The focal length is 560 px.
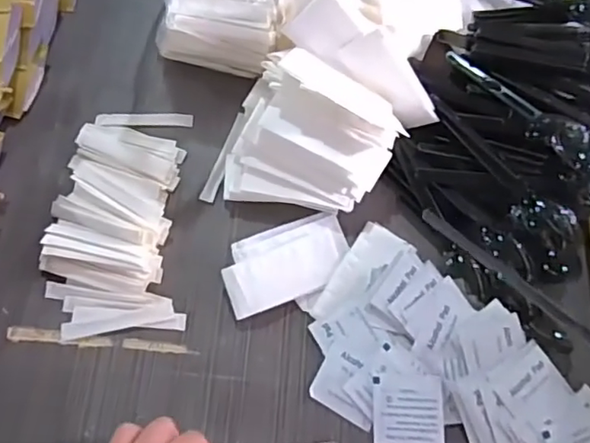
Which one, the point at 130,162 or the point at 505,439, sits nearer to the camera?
the point at 505,439

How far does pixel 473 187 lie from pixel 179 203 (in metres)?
0.26

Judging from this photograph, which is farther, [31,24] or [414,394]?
[31,24]

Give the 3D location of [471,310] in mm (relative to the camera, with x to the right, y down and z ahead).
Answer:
(134, 63, 452)

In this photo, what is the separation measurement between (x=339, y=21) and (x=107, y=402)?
0.35 meters

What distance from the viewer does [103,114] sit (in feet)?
1.67

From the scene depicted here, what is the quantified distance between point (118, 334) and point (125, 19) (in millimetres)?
310

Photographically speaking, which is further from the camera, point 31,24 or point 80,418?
point 31,24

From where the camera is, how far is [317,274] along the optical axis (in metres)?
0.47

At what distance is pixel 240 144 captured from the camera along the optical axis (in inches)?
18.68

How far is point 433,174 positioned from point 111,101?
306 mm

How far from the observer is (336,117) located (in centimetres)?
44.3

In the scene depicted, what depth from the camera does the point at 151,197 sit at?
1.572 feet

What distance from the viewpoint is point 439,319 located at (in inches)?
17.74

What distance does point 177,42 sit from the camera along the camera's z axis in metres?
0.47

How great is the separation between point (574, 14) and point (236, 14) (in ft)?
1.09

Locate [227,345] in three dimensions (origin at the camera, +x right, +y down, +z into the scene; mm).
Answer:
(-55, 93, 463)

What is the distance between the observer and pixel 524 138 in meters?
0.48

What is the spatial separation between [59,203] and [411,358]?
0.32m

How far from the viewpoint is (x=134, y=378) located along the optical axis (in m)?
0.45

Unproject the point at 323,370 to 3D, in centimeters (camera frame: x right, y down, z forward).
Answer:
(2.0, 10.9, 45.4)
